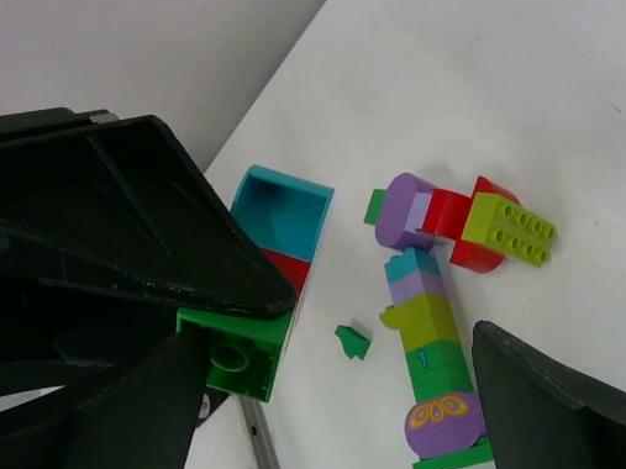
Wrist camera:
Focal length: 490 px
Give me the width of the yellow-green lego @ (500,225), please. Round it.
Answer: About 0.03 meters
